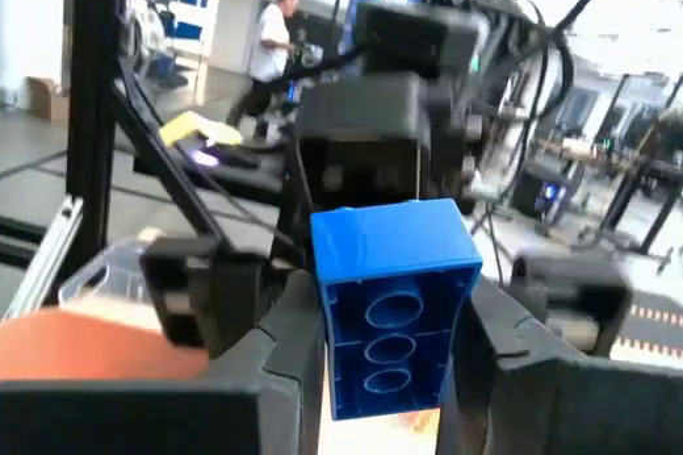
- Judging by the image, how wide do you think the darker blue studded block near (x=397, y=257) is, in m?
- Close to 0.028 meters.
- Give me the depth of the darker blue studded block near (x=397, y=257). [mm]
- The camera is 80 millimeters from the darker blue studded block near (x=397, y=257).
